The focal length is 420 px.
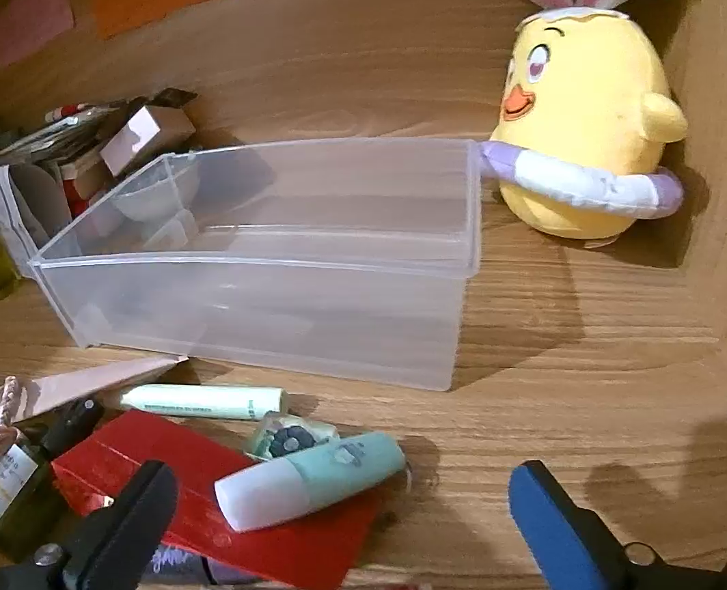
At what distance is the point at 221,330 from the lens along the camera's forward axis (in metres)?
0.206

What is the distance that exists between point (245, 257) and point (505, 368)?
0.450 feet

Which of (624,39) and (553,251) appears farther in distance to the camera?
(553,251)

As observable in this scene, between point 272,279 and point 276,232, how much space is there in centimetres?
17.5

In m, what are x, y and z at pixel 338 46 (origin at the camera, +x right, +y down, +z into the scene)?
(-0.020, -0.233, 0.344)

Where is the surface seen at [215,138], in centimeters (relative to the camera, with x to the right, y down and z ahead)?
(-15.4, -17.0, 41.0)

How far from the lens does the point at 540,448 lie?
6.50 inches

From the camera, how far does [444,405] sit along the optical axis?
191 mm

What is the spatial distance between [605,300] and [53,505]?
0.332 metres

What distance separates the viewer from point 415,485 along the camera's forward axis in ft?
0.520

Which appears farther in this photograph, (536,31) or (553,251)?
(553,251)

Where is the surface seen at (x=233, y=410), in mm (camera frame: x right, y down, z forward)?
(-62, 54, 187)

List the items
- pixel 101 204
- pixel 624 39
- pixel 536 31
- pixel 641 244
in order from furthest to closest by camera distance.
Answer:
pixel 641 244 > pixel 101 204 > pixel 536 31 > pixel 624 39

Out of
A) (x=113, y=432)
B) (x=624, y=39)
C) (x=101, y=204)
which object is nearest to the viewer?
(x=113, y=432)

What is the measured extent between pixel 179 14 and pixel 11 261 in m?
0.315

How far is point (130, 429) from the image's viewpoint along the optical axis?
159 millimetres

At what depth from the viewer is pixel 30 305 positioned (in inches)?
12.36

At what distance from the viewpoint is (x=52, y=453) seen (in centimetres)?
14.7

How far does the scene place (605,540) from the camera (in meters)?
0.065

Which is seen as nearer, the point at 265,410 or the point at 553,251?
the point at 265,410

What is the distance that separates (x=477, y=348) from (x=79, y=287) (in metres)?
0.231

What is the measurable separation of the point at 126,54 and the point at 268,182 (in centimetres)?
25.2

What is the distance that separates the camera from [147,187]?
0.306 meters
